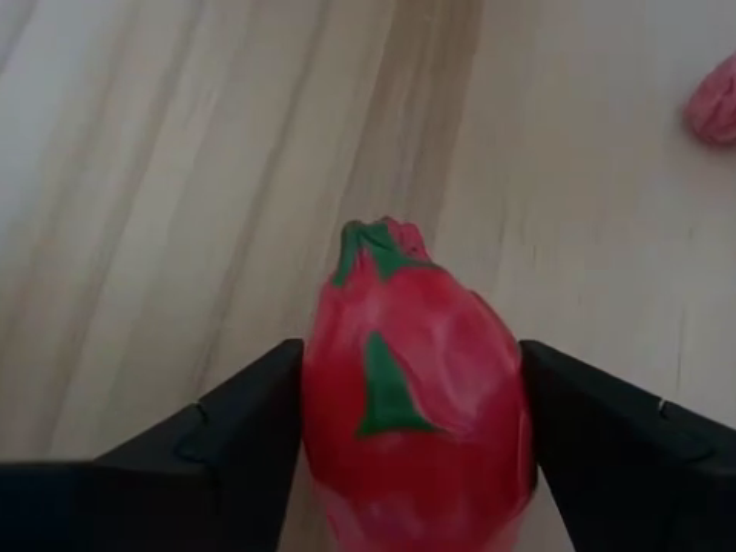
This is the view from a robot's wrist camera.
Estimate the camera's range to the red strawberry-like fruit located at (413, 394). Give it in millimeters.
Somewhere near 80 mm.

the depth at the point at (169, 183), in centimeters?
The point at (169, 183) sits about 14.6 cm away.

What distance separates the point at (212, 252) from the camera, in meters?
Roughly 0.140 m.

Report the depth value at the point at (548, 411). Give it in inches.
Maybe 3.6 in.

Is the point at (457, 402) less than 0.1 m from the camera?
yes

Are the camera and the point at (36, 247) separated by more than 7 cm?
yes

